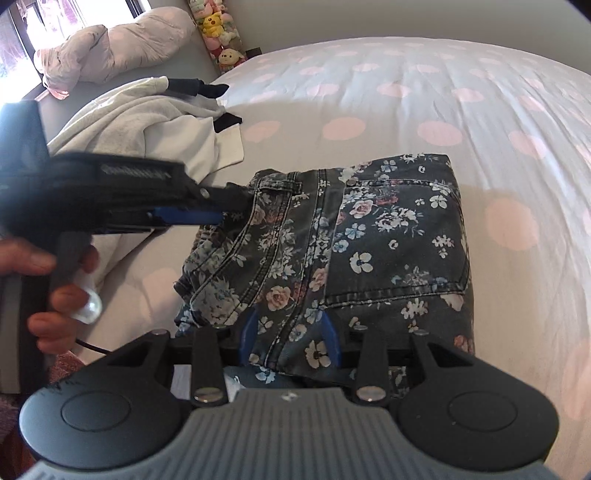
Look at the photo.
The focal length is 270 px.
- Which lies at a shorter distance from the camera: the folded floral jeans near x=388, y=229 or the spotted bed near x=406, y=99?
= folded floral jeans
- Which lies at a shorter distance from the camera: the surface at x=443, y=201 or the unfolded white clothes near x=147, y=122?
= surface at x=443, y=201
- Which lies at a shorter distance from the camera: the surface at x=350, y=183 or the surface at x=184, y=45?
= surface at x=350, y=183
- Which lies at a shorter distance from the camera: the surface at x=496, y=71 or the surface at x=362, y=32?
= surface at x=496, y=71
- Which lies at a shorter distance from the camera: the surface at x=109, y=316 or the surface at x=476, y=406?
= surface at x=476, y=406
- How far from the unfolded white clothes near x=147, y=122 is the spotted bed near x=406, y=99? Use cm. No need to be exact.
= 41
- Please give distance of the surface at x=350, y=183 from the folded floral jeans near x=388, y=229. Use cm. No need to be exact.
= 8
